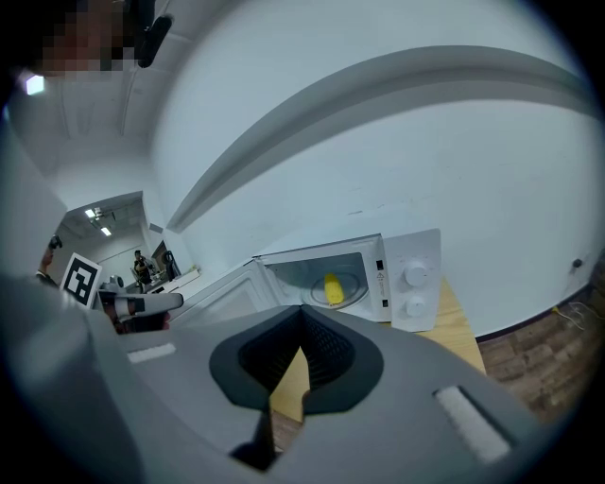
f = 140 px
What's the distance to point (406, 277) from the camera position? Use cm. 20.7 cm
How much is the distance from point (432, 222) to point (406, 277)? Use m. 0.107 m
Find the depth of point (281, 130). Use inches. 24.4 in
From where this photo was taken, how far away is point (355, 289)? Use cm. 43.7 cm
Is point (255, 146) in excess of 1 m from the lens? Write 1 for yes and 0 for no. 0
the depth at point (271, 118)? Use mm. 503 mm
